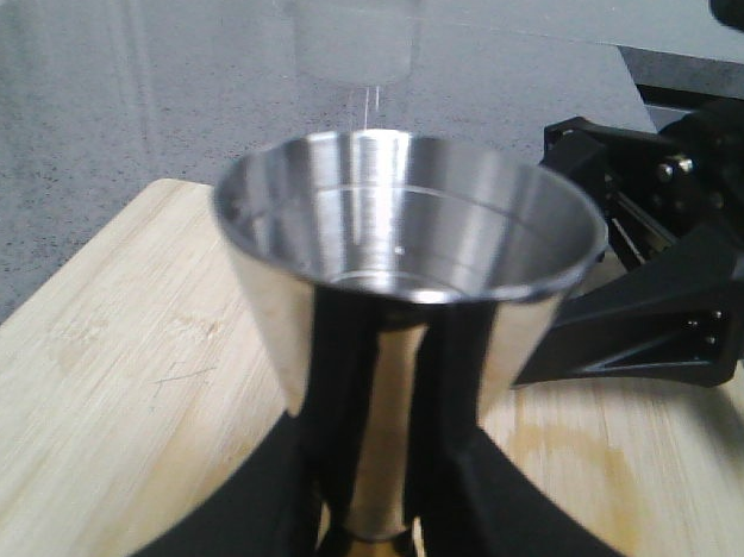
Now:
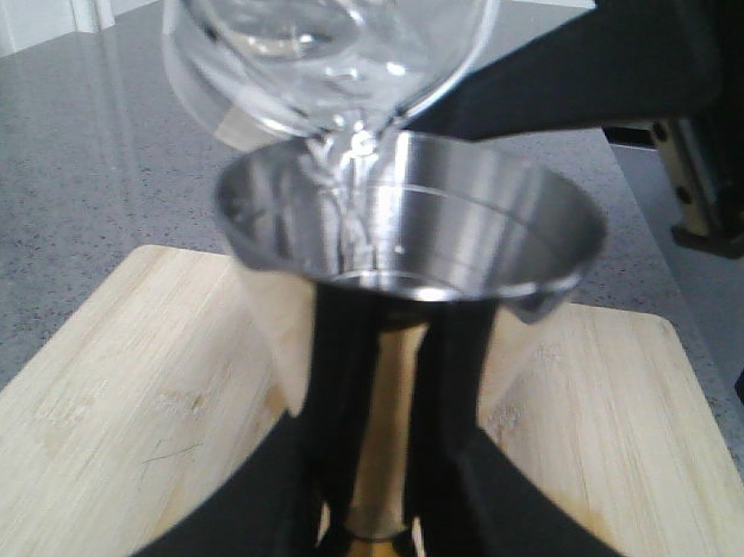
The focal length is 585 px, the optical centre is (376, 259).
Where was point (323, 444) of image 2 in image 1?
on the gripper
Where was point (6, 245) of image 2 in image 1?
[24, 177]
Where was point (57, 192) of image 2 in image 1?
[76, 128]
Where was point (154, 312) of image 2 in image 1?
[170, 242]
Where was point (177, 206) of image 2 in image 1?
[196, 145]
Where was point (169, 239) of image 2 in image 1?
[187, 177]
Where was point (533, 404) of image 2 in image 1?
hidden
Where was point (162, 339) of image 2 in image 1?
[178, 268]
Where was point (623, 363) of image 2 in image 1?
hidden
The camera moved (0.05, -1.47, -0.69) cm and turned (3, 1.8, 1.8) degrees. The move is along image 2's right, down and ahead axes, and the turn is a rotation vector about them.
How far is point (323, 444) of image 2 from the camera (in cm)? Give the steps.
Match in image 1: it moves with the camera, so can't triangulate
Estimated depth ≈ 7.7 cm
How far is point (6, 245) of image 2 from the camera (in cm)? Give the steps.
Match in image 1: (24, 177)
Lens distortion: small
Without the rotation = (24, 177) rotated by (-3, -1.8, -1.8) degrees = (-1, 218)
Parallax in y = 218 - 245 = -27 px
Pixels from centre = 218 - 259 = -41 px
Depth = (focal length × move down - pixels from centre × move ahead) / parallax = (585 × (-1.47) - (-41) × (-0.69)) / (-27) = (-859.95 - 28.29) / (-27) = -888.24 / (-27) = 32.9 cm
